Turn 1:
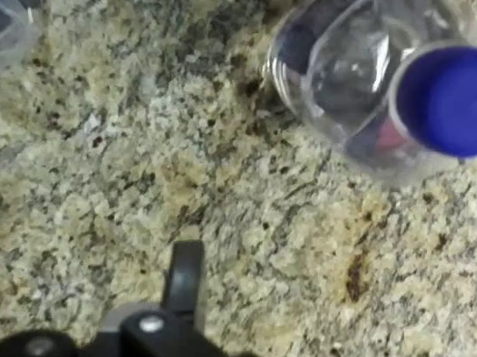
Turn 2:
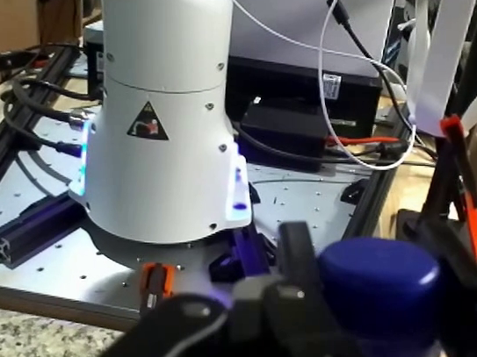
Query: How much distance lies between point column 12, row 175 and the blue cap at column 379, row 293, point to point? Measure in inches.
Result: 26.0
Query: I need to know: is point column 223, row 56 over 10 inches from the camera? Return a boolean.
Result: true
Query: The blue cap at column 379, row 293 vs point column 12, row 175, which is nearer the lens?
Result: blue cap at column 379, row 293
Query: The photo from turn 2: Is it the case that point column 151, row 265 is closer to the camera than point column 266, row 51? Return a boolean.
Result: true
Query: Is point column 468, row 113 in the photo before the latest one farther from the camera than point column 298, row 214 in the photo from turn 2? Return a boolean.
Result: false
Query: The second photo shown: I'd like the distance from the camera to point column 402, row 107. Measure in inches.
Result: 40.1
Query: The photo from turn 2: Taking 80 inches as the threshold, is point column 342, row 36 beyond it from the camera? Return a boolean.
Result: false
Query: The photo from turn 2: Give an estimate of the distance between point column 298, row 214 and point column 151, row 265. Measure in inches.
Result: 8.1
